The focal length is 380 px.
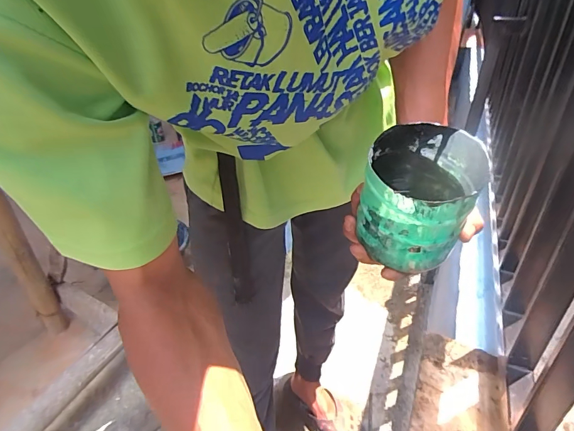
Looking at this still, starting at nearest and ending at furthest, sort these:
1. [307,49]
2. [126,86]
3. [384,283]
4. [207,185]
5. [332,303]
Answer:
[126,86] → [307,49] → [207,185] → [332,303] → [384,283]

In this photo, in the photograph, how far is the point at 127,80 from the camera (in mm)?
213

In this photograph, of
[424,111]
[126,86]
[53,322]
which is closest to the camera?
[126,86]

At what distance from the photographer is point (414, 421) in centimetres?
53.1

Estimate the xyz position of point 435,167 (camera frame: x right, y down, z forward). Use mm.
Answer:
(151, -49, 382)

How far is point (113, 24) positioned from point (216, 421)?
0.878 feet

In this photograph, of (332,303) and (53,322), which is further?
(53,322)

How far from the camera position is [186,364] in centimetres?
29.9

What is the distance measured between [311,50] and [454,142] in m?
0.167

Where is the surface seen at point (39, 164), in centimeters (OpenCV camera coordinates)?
(-14.8, -3.1, 22.5)

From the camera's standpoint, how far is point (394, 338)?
1.230 metres

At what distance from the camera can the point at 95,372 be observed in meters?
0.949

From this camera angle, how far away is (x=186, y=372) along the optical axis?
0.296m

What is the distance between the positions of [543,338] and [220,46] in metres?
0.523

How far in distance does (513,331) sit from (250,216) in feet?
1.344

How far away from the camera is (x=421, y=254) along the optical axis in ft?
1.115

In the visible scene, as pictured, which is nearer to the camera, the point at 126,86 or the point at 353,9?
the point at 126,86

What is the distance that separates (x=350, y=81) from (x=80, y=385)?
3.171 ft

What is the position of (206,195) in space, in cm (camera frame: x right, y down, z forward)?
(-11.0, -2.7, 51.8)

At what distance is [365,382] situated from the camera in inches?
49.74

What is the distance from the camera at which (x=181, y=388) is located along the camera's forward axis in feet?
0.956

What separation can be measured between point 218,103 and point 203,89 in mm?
18
